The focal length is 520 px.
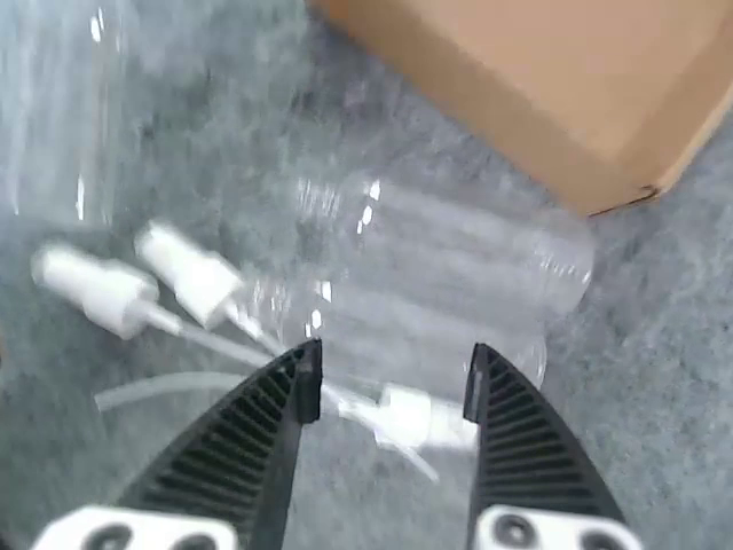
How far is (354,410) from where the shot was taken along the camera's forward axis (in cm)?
22.3

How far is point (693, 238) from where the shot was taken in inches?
8.52

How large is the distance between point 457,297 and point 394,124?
0.079 metres

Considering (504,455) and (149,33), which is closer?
(504,455)

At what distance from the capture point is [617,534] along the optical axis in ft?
0.239

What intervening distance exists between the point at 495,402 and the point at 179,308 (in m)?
0.155

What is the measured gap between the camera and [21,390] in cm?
21.9

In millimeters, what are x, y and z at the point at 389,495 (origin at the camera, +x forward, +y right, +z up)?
(222, 12, -95)

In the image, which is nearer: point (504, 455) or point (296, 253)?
point (504, 455)

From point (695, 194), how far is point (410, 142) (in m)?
0.121

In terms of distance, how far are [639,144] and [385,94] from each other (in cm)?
10.6

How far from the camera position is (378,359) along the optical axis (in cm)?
22.1

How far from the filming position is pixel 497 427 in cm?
10.1

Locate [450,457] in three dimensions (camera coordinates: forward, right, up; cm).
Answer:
(22.3, 3.8, -7.9)

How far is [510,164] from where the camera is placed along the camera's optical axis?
0.224 meters

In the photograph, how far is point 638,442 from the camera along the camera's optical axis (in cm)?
22.3

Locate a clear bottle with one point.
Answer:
[458,288]
